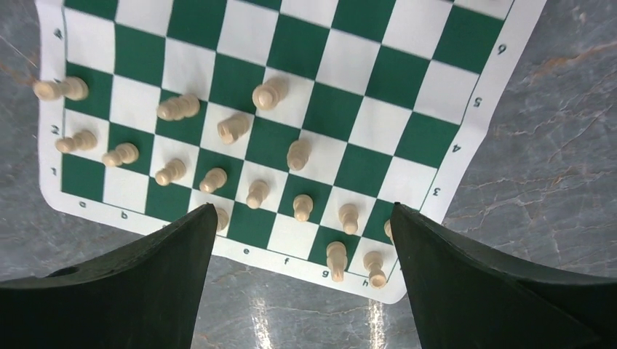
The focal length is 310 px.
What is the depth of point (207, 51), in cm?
22.5
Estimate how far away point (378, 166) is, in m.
0.246
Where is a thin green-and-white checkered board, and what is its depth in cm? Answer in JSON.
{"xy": [395, 67], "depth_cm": 22.2}
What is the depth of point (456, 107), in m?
0.227
